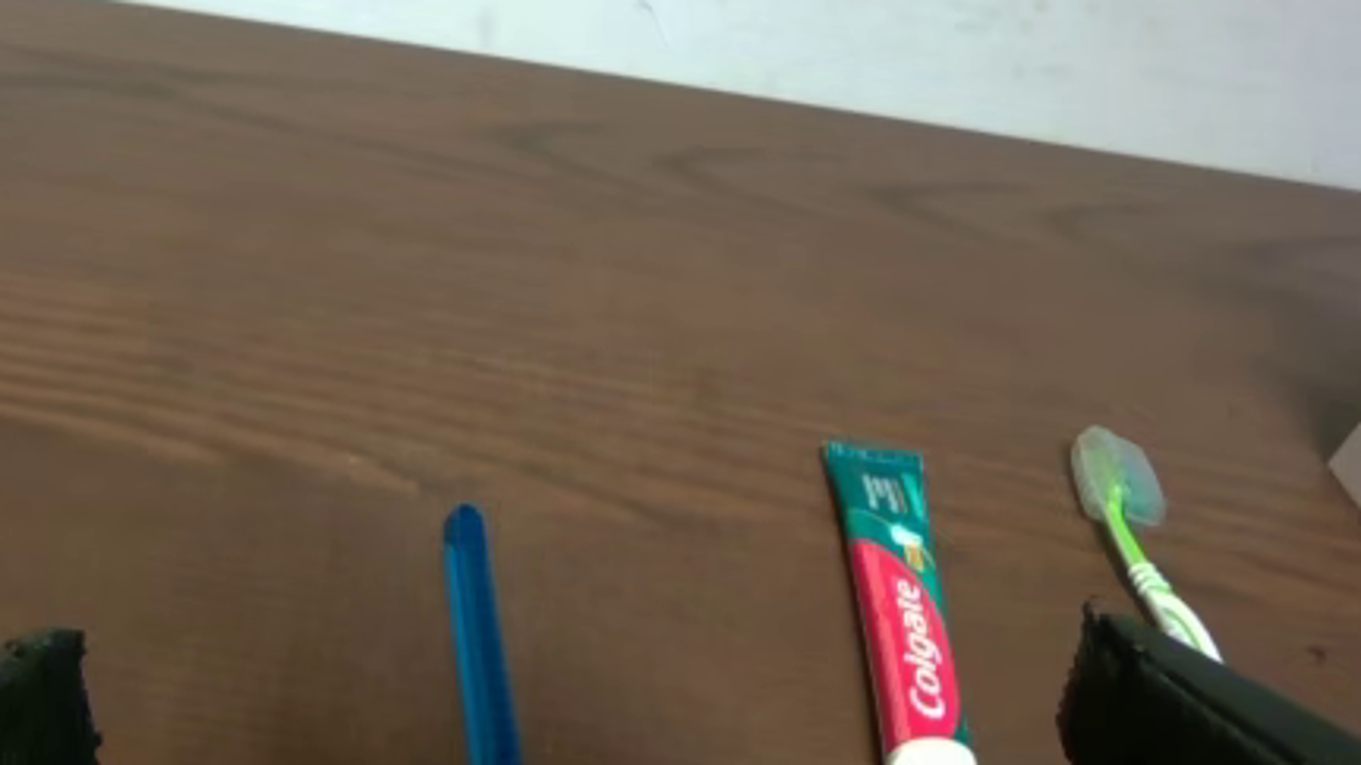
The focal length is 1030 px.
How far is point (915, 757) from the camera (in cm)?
25.6
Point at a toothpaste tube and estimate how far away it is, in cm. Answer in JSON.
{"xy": [877, 473], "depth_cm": 34.0}
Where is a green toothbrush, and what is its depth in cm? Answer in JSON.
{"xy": [1123, 498], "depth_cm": 34.7}
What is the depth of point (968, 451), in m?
0.374
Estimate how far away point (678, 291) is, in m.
0.431
